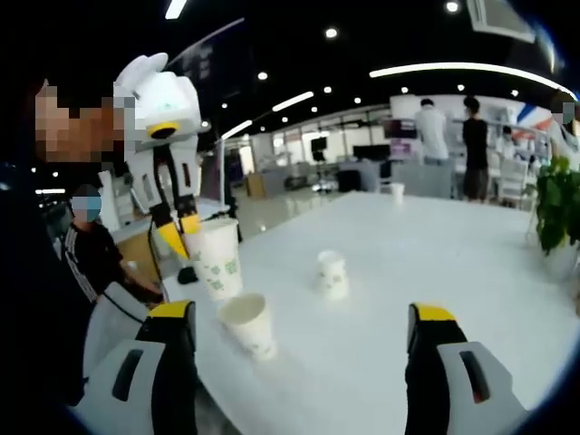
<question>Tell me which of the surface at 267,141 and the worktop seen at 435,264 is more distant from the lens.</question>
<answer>The surface at 267,141 is the more distant one.</answer>
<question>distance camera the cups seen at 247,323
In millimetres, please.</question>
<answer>Around 213 mm.</answer>
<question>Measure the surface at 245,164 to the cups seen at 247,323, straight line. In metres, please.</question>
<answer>5.757 m or so.</answer>
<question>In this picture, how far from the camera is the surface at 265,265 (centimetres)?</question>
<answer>The surface at 265,265 sits about 54.1 cm away.</answer>
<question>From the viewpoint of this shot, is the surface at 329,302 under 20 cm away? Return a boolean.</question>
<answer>False</answer>
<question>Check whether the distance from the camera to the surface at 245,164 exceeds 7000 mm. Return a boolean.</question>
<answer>False</answer>
